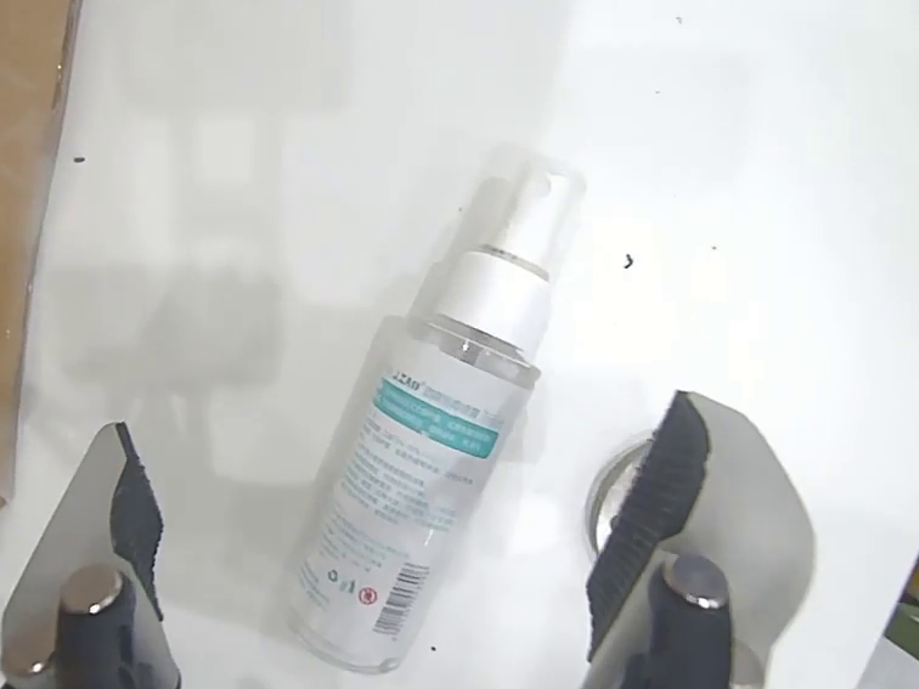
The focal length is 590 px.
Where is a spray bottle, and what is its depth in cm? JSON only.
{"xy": [421, 478], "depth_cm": 15.1}
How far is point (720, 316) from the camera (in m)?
0.173
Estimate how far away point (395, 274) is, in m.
0.180
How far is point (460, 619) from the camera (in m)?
0.195
